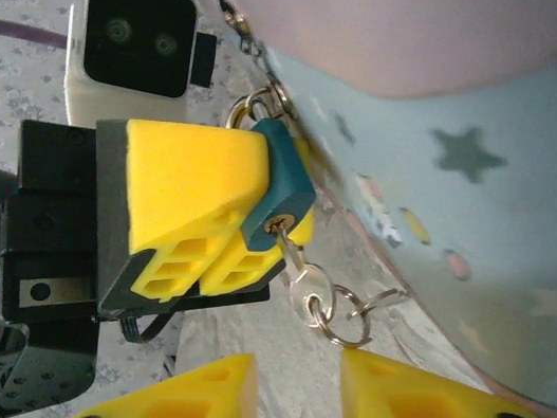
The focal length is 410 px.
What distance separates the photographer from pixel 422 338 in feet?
0.743

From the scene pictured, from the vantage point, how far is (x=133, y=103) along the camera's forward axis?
0.554ft

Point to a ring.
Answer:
(352,319)

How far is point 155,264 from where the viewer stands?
0.109m

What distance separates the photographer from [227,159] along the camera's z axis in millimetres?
96

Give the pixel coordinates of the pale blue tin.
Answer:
[482,204]

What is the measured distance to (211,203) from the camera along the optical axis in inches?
3.75

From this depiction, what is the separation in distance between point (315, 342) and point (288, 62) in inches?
10.70

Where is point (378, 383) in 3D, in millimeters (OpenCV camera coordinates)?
(18, 31, 73)

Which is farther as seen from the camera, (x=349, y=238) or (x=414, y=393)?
(x=349, y=238)

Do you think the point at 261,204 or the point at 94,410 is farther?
the point at 261,204

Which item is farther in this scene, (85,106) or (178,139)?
(85,106)

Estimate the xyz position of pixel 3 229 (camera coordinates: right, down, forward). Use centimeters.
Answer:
(-8.9, 0.7, 13.6)

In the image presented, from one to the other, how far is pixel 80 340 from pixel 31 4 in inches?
25.61

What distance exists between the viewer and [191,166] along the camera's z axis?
98mm

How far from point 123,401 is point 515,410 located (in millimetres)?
64

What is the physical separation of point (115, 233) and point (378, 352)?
19.8cm

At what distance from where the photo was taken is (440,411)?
0.069 meters

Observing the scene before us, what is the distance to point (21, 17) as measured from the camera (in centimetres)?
66.2
